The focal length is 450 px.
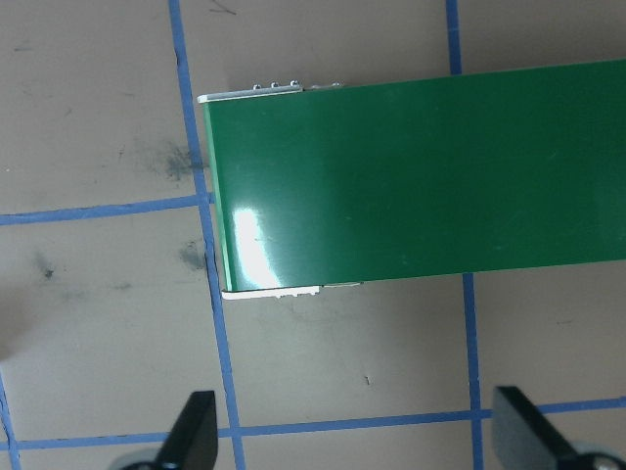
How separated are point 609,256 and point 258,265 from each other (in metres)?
0.272

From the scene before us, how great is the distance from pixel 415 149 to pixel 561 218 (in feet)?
0.409

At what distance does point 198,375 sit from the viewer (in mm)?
452

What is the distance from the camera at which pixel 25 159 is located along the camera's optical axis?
1.409 feet

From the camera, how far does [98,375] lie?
1.501 ft

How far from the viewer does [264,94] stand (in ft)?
1.121

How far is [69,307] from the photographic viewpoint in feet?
1.472

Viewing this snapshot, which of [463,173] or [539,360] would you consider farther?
[539,360]

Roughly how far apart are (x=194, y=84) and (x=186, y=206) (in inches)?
4.39

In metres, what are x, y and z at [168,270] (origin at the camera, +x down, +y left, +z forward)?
(0.037, 0.145, 0.438)

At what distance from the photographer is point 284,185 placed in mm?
353

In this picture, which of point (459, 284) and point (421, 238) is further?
point (459, 284)

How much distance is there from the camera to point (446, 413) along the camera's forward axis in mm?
445

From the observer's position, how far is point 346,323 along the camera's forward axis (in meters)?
0.437

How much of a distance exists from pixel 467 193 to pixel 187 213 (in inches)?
9.94

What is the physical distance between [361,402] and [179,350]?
0.188m

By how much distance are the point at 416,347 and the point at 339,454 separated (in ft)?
0.449

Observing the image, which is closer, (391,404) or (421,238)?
(421,238)

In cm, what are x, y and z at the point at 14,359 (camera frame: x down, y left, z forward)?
(13.0, 31.1, 46.0)

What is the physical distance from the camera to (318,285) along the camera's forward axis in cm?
36.0

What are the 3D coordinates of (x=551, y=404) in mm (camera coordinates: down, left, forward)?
(168, -226, 439)
